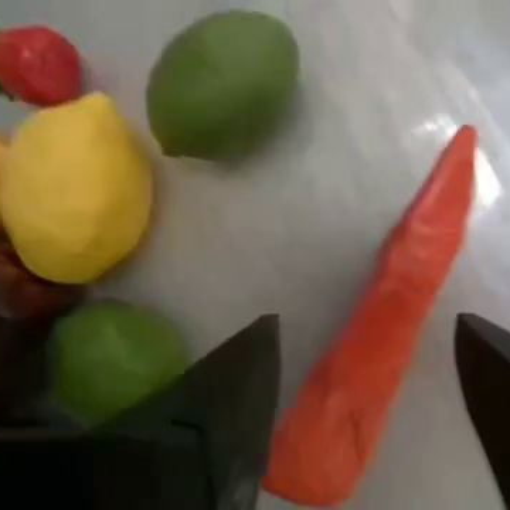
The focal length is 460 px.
**Question:** Sweeping your eyes across from the left edge, would the orange carrot be seen after or before the midpoint?
**Answer:** after

**Question:** Which of the image's two halves, right or left, should you print if you want the orange carrot out of the print?
**Answer:** left

